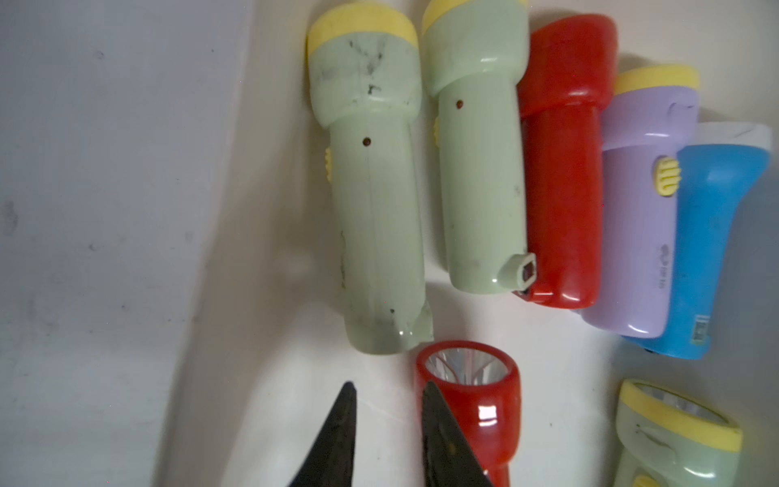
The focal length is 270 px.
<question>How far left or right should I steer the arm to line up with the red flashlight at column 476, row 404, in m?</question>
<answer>0.034 meters right</answer>
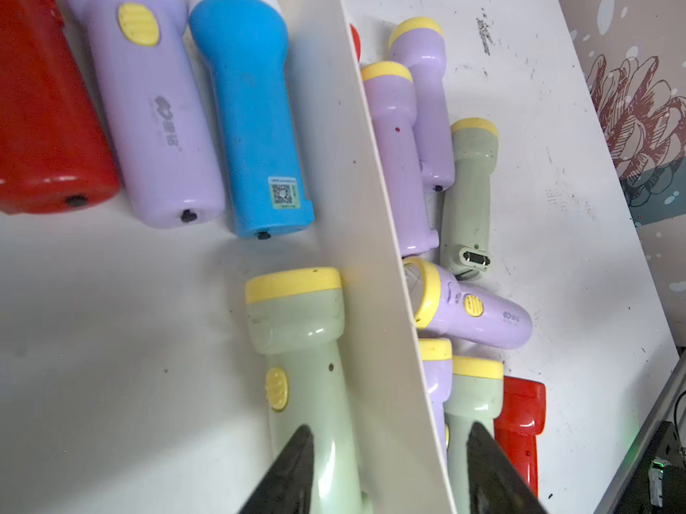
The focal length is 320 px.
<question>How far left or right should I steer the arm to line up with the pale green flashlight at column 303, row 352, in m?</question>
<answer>0.037 meters left</answer>
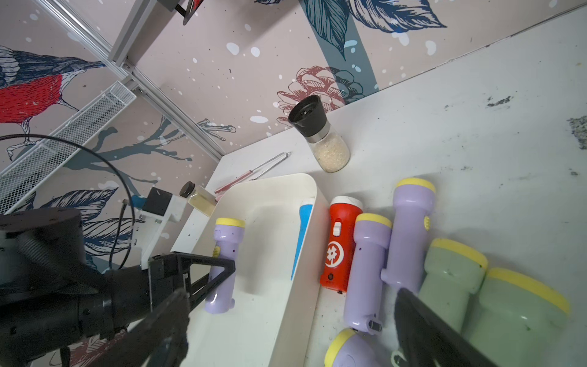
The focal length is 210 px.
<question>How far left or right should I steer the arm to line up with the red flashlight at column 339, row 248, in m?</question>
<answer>0.061 meters right</answer>
